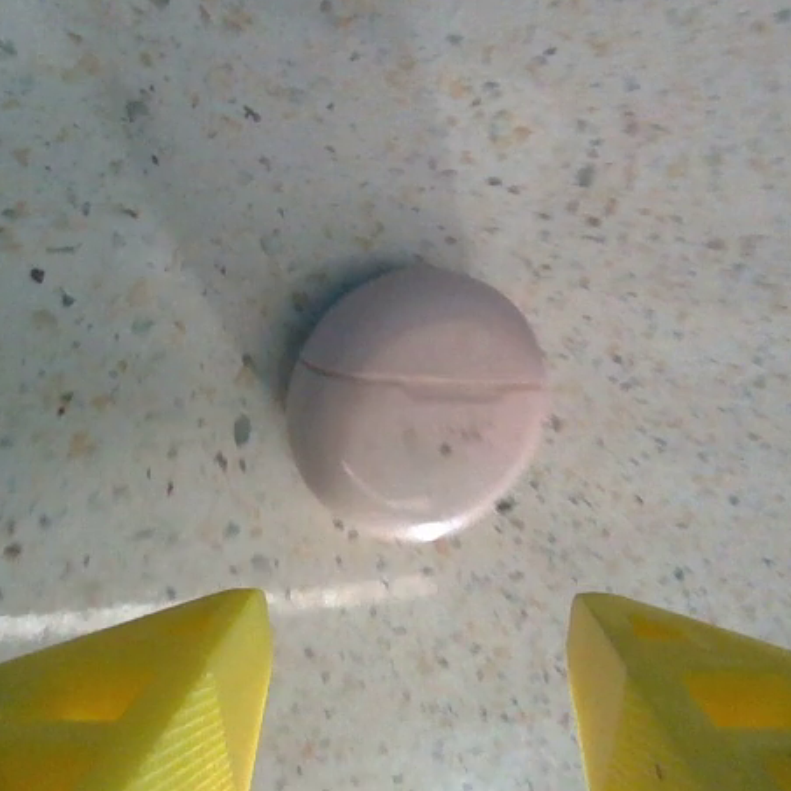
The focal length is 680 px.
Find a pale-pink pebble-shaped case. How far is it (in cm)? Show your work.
Location: (419, 398)
Edge pixels: (329, 506), (504, 296)
Size in pixels = sqrt((504 - 329)^2 + (506 - 296)^2) = 273 px
Real size: about 4.8 cm
Distance = focal length * real size / size in pixels = 680 * 4.8 / 273 = 12.0 cm
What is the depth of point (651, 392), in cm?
16.7
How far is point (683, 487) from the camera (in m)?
0.18
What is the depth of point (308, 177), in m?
0.12
